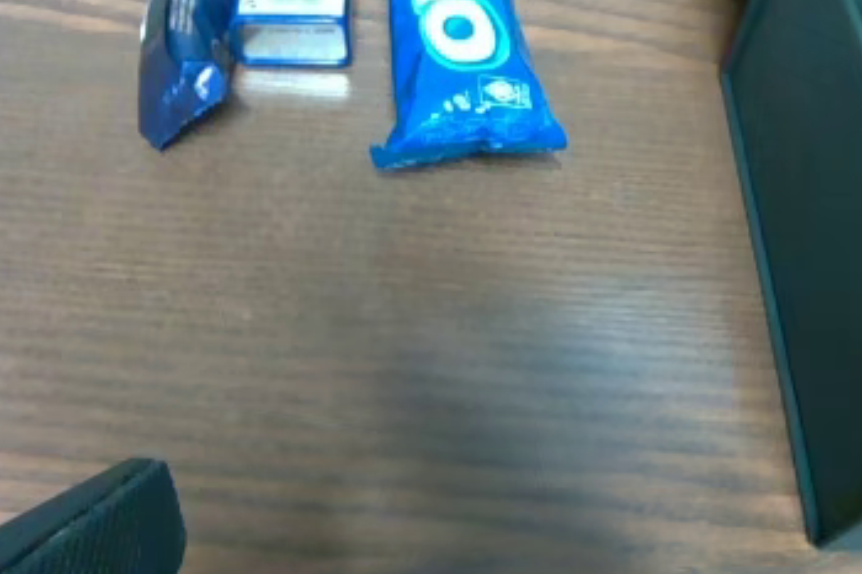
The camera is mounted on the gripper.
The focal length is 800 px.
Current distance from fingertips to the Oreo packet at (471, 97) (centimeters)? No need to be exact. 17
